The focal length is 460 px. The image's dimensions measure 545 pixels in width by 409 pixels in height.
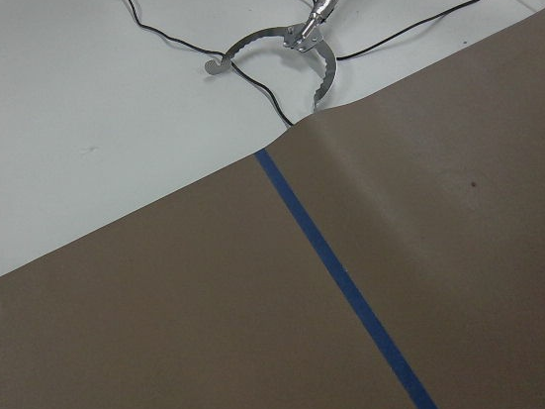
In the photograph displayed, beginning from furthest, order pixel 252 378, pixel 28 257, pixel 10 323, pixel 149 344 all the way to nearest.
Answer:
pixel 28 257 > pixel 10 323 > pixel 149 344 > pixel 252 378

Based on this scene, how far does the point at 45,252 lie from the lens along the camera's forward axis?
48.4 centimetres

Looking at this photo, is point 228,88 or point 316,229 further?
point 228,88

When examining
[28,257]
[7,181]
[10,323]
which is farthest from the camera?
[7,181]

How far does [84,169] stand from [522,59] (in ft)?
1.519

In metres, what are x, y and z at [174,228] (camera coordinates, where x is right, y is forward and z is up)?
(-0.076, 0.356, -0.018)

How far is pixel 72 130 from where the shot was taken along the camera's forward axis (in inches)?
22.64

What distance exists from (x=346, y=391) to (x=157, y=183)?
0.321m

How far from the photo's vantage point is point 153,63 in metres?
0.622

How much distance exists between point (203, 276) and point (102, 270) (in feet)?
0.262

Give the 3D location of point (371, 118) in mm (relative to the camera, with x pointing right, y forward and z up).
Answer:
(82, 385, 71)

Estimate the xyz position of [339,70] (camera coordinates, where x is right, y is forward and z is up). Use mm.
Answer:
(82, 568, 163)

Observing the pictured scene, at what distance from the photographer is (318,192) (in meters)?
0.354

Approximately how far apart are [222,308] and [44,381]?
5.12 inches

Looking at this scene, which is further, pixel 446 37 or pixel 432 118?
pixel 446 37

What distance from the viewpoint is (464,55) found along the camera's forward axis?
40.7 cm

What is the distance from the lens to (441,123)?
1.223ft

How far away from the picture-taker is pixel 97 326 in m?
0.323

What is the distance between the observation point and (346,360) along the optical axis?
0.288m

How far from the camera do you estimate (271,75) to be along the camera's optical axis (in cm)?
57.8

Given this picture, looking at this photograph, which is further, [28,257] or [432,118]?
[28,257]

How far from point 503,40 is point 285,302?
0.303 metres

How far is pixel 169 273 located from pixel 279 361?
104 mm
